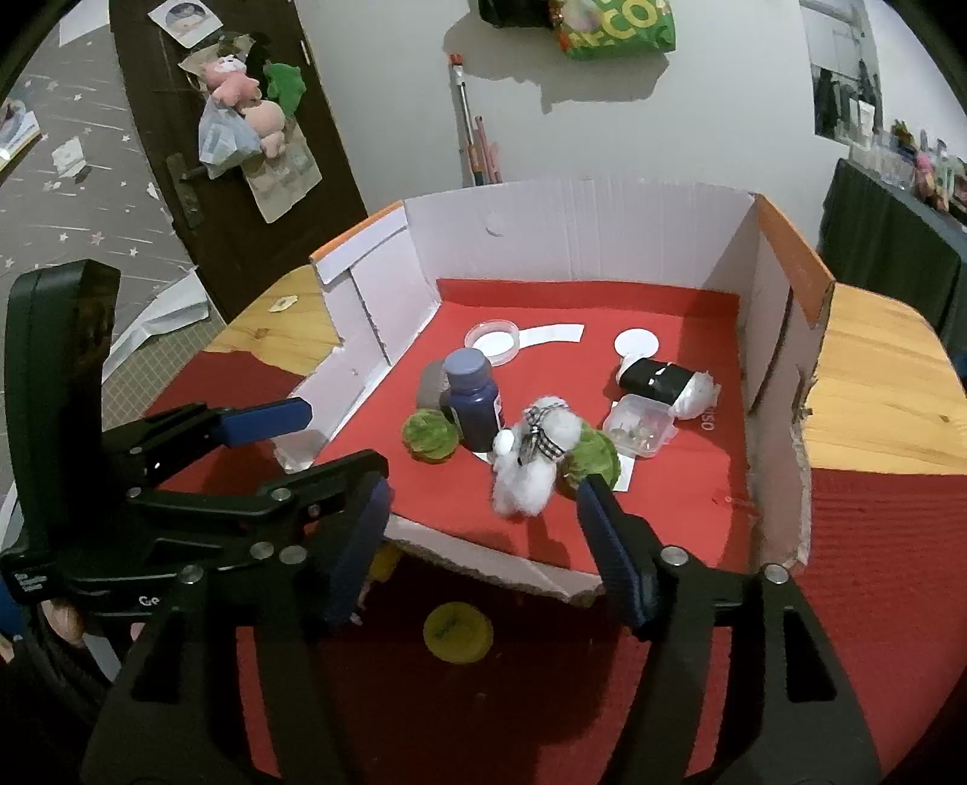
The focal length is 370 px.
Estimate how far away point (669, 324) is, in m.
0.250
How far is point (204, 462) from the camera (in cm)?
27.4
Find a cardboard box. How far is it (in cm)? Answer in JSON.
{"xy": [710, 238], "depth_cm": 20.3}
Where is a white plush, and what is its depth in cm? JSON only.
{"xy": [521, 486], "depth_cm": 15.2}
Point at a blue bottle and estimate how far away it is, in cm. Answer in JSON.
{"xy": [471, 401], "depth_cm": 19.1}
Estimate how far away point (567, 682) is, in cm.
11.7
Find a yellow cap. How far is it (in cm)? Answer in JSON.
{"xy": [458, 633], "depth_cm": 13.4}
